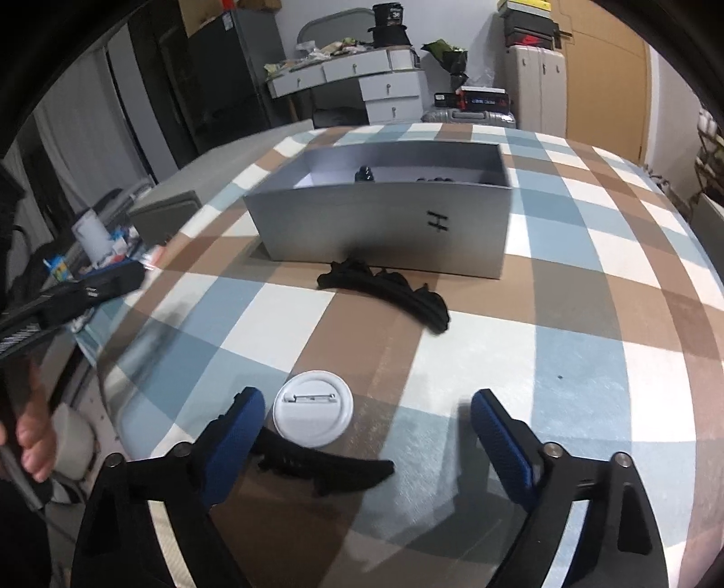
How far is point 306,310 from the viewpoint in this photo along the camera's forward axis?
0.587 ft

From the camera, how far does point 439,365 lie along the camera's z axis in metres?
0.14

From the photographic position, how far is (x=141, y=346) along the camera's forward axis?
0.19 m

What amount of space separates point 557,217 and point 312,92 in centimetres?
218.9

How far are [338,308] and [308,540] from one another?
133 mm

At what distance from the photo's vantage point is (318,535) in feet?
0.29

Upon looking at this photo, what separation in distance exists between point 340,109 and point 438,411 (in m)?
2.09

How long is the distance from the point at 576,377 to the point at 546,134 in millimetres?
1611

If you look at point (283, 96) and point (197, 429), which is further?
point (283, 96)

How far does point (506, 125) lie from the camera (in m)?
0.97

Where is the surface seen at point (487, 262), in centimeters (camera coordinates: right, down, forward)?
(7.2, -3.1, 15.8)

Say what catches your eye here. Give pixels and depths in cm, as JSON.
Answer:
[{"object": "white badge", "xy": [313, 409], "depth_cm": 12.9}, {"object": "black hair clip", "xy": [384, 290], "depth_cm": 16.4}]

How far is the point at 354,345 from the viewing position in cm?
15.4

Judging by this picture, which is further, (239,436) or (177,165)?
(177,165)

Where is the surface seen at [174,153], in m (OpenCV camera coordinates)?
(-1.864, -1.537, 1.849)

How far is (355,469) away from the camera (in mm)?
102

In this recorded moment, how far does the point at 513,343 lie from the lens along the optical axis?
0.442ft

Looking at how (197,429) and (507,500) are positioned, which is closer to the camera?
(507,500)
